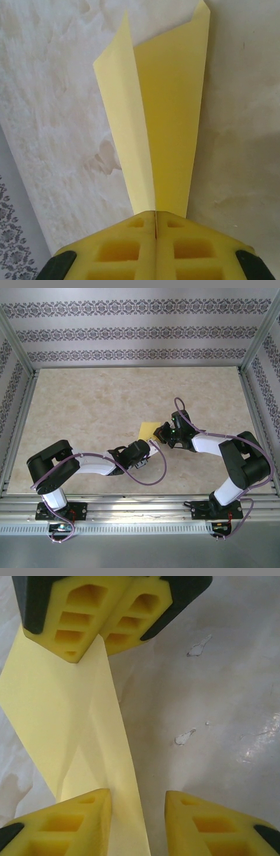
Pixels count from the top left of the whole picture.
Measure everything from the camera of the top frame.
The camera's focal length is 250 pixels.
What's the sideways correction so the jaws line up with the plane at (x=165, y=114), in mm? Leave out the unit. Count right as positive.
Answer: 5
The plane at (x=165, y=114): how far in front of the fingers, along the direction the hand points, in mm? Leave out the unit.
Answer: 41
